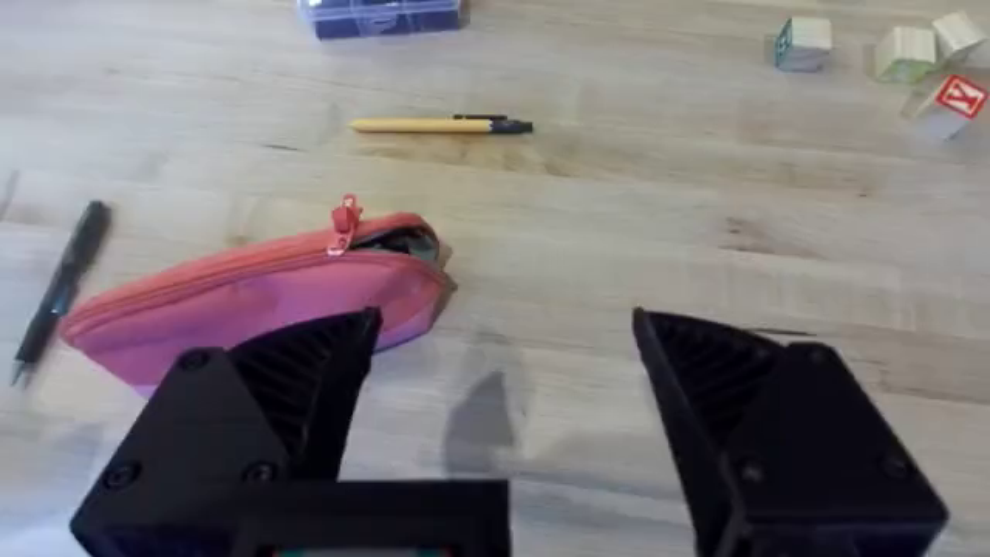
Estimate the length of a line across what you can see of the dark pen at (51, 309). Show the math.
Physical size ≈ 14.6 cm
Endpoints: (14, 384), (104, 205)
Size in the image = sqrt((104 - 14)^2 + (384 - 205)^2) = 200 px
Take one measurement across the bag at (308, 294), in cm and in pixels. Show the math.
Physical size ≈ 22.6 cm
Endpoints: (113, 373), (440, 242)
Size in the image = sqrt((440 - 113)^2 + (373 - 242)^2) = 352 px
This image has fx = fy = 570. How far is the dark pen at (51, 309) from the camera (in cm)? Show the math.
Distance from the camera = focal length * physical size / size in the image = 570 * 14.6 / 200 = 41.6 cm
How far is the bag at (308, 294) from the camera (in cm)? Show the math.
Distance from the camera = focal length * physical size / size in the image = 570 * 22.6 / 352 = 36.6 cm
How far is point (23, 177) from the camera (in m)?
0.463
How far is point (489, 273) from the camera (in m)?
0.423
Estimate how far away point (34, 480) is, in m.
0.391
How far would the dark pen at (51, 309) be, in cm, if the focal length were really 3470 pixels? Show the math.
Distance from the camera = focal length * physical size / size in the image = 3470 * 14.6 / 200 = 253.3 cm
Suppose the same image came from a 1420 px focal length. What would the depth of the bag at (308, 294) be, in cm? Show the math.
Distance from the camera = focal length * physical size / size in the image = 1420 * 22.6 / 352 = 91.2 cm
